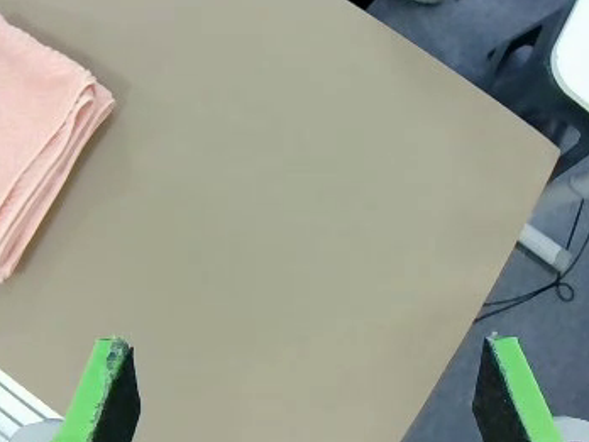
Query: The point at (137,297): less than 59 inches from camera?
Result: yep
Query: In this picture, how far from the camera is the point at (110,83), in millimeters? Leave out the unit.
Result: 685
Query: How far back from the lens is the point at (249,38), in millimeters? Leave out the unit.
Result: 711
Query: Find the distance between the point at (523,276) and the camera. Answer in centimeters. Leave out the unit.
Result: 166.8
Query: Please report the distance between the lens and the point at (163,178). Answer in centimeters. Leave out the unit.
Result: 67.8
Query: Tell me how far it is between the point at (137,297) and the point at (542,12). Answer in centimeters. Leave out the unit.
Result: 170.1
